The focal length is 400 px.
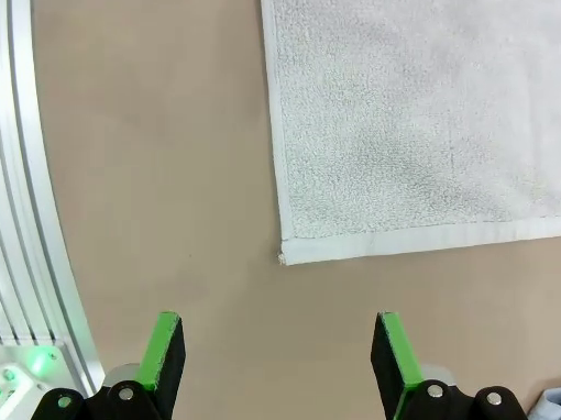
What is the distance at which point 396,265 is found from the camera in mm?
262

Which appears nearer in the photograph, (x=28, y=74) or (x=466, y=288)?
(x=466, y=288)

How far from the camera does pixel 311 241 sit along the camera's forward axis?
0.252 metres

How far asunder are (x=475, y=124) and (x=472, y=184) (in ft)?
0.132

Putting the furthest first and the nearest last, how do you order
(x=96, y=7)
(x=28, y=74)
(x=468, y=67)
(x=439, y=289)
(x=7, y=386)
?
1. (x=7, y=386)
2. (x=28, y=74)
3. (x=439, y=289)
4. (x=468, y=67)
5. (x=96, y=7)

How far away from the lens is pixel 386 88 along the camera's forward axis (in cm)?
22.8

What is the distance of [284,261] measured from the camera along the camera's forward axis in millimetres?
252

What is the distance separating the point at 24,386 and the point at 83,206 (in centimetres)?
32.9

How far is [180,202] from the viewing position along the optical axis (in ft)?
0.784

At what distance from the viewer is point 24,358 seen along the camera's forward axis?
1.315 feet

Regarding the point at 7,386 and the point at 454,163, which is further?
the point at 7,386

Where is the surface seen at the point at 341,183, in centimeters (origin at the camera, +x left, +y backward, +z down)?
(-3.7, -24.3, -1.7)

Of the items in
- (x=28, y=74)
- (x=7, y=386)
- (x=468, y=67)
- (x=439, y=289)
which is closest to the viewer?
(x=468, y=67)

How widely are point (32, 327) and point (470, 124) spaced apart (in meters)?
0.501

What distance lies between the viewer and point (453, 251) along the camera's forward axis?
0.861ft

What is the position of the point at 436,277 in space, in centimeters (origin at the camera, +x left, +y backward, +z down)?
(-11.1, -26.7, 4.7)

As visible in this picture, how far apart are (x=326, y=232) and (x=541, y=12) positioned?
0.226 meters

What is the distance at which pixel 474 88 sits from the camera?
231 millimetres

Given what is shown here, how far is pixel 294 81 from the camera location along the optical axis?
22.4cm

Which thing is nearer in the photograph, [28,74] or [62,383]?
[28,74]

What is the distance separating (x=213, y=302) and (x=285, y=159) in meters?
0.106

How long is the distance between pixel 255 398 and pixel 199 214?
15.3 cm

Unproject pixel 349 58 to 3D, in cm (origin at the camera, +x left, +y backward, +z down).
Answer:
(-4.1, -22.2, -8.9)
